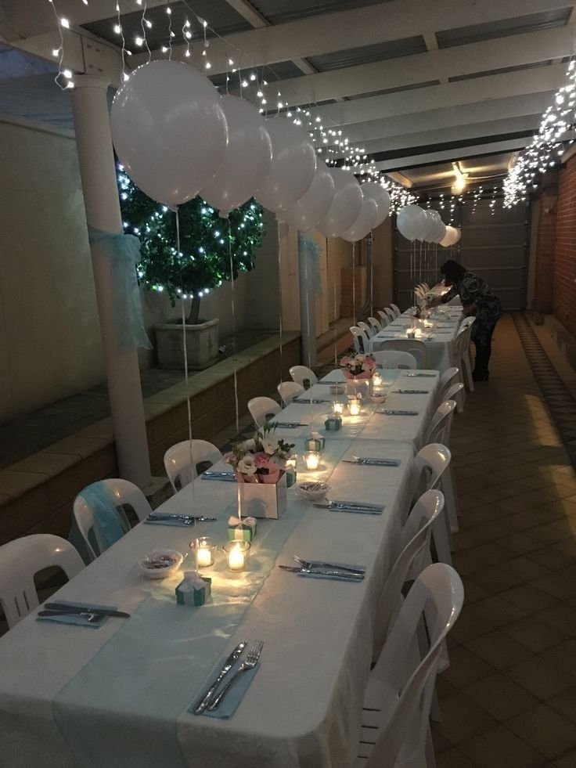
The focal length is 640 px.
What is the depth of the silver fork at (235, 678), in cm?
159.2
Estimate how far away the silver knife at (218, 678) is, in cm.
153.3
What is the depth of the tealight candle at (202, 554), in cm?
208.6
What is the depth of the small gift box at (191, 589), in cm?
187.8
